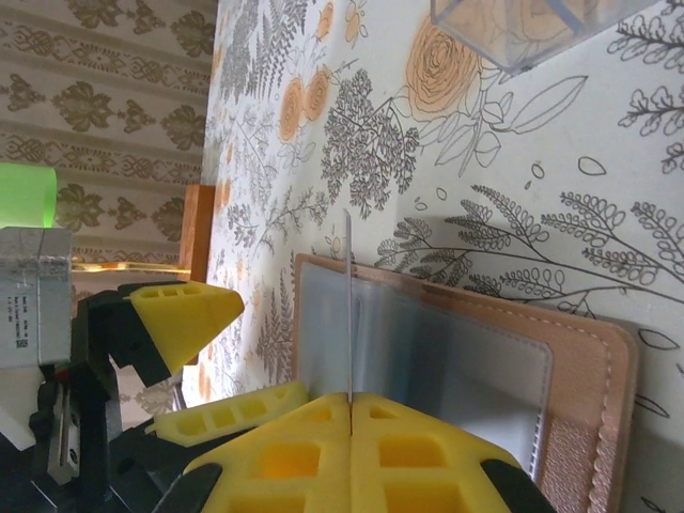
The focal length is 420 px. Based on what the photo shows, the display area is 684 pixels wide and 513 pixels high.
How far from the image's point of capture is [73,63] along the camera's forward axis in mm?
572

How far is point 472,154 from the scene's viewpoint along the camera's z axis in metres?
0.12

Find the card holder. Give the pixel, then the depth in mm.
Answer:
[583,374], 83 mm

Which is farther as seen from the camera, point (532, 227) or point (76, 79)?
point (76, 79)

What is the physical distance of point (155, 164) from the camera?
63.0 centimetres

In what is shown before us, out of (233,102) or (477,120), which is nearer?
(477,120)

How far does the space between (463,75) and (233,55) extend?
39.1cm

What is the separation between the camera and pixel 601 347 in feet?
0.26

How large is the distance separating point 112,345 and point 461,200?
0.692ft

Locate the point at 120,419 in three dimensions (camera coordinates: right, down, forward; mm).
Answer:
(-107, 77, 196)

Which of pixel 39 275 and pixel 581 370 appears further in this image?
pixel 39 275

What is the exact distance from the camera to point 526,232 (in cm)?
10.2

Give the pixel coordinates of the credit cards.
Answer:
(350, 310)

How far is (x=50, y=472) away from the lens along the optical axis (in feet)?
0.47

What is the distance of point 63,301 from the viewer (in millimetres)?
143

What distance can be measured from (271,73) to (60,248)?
0.696 ft

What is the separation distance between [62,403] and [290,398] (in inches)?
3.73

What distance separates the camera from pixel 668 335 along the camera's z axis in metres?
0.07

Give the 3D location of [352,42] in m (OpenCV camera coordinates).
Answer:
(0.003, -0.100, 0.194)
